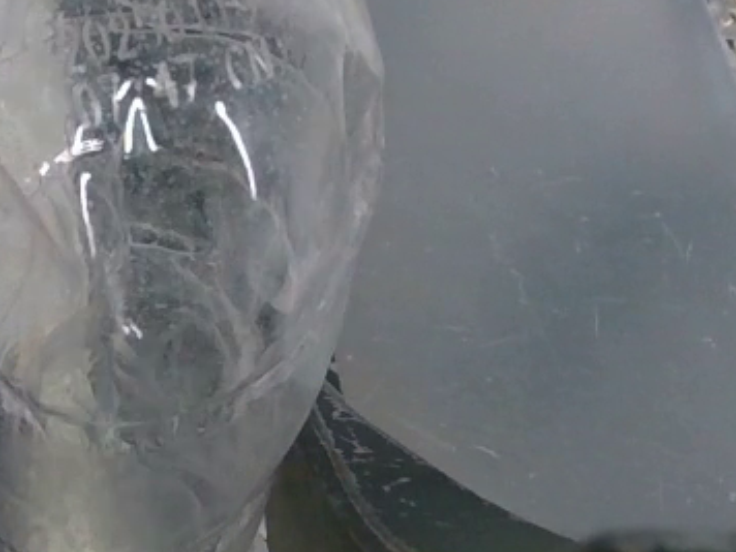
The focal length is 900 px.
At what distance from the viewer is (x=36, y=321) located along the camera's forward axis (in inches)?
2.87

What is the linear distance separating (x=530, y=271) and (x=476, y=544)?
18.68 inches

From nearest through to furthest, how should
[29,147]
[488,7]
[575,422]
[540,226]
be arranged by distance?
[29,147], [575,422], [540,226], [488,7]

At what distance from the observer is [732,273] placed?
24.92 inches

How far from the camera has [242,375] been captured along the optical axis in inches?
3.25

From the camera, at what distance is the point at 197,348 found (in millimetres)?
78

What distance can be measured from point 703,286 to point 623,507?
171mm

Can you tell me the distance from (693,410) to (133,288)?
54.0 centimetres

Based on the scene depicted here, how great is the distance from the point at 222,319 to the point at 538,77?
1.833 ft

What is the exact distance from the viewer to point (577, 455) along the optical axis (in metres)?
0.509

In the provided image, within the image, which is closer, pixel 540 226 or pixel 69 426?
pixel 69 426

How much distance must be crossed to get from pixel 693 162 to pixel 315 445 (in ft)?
1.990

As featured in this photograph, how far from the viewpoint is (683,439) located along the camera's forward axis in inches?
21.84

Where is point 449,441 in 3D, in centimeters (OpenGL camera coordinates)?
(3.8, -8.3, -46.9)

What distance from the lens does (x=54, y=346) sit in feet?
0.242

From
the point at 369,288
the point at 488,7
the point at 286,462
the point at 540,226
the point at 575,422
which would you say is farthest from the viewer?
the point at 488,7

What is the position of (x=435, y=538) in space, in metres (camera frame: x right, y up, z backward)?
(0.005, -0.021, -0.075)

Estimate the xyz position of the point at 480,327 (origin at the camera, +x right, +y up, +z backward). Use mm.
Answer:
(58, -28, -506)

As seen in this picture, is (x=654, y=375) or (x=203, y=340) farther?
(x=654, y=375)

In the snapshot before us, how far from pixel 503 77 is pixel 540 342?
17.5 centimetres

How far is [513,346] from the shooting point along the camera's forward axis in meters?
0.514

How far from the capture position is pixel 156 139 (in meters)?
0.069

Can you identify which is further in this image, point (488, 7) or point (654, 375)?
point (488, 7)
